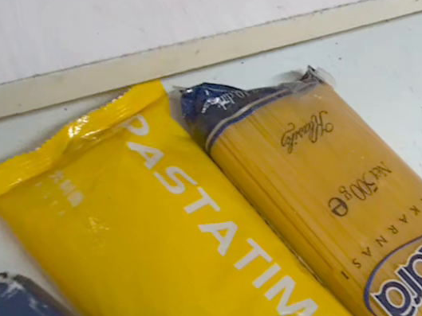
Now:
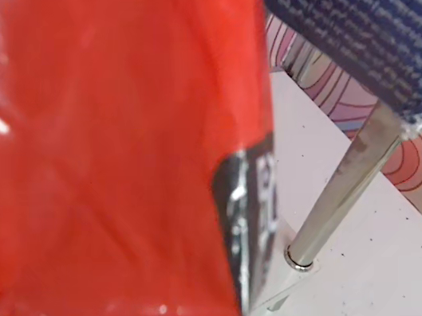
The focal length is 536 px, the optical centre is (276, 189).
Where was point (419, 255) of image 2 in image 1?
out of view
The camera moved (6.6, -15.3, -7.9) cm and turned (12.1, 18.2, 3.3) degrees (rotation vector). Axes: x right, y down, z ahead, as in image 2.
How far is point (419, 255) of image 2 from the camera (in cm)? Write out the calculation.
Match in image 1: out of view, so can't triangulate
Depth by eye: about 71.5 cm
